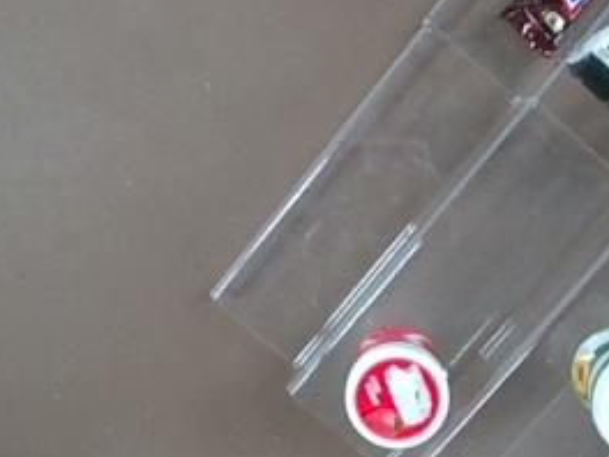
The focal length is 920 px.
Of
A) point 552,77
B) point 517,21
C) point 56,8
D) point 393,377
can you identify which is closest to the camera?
point 393,377

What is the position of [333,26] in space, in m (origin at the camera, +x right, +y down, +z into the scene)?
(0.020, -0.131, 0.614)

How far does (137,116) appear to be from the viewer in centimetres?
63.2

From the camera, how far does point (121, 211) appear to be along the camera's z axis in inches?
25.21

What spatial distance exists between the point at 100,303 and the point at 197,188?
0.351ft

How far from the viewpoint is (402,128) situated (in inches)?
24.13

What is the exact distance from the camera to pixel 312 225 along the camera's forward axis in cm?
62.6

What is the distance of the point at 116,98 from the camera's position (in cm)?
63.3

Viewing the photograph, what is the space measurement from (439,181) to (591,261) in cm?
11.4

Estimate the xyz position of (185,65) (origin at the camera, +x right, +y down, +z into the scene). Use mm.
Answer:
(-78, -106, 625)

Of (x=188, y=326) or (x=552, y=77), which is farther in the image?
(x=188, y=326)

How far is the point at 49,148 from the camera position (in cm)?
64.1

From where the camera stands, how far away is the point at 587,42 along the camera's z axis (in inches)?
17.66

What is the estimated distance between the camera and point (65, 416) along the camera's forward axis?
2.165 ft

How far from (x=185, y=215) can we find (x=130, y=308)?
7.6 cm

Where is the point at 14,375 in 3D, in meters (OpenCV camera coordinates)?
(-0.205, 0.105, 0.662)

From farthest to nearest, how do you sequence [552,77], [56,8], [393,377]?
[56,8], [552,77], [393,377]

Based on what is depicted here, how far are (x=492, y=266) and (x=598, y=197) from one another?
0.08 metres

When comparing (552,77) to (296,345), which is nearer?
(552,77)

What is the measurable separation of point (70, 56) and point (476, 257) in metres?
0.30

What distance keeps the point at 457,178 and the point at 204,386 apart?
0.23m

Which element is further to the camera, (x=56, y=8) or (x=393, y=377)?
(x=56, y=8)

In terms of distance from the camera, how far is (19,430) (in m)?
0.67
